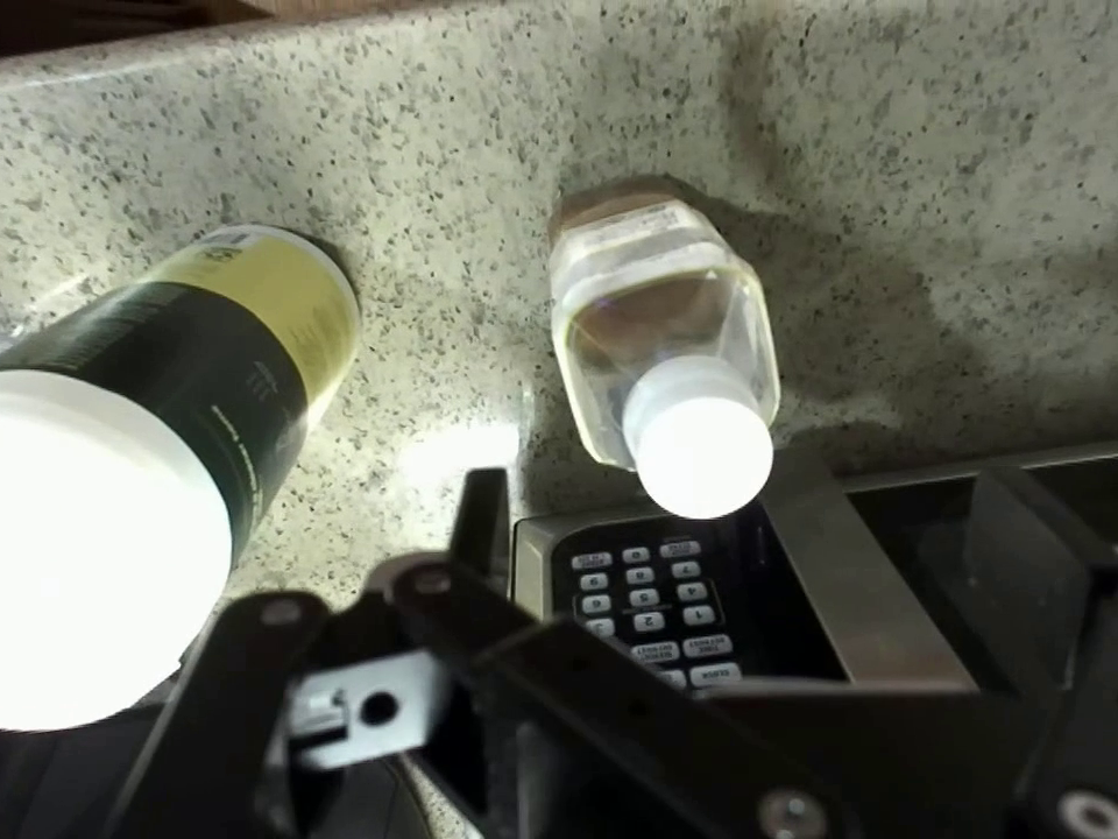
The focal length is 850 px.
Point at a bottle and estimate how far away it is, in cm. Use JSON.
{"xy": [660, 333], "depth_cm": 21.6}
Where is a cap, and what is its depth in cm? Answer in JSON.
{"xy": [698, 435], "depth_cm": 19.1}
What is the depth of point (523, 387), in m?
0.412
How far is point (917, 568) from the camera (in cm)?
33.1
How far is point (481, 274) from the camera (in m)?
0.387
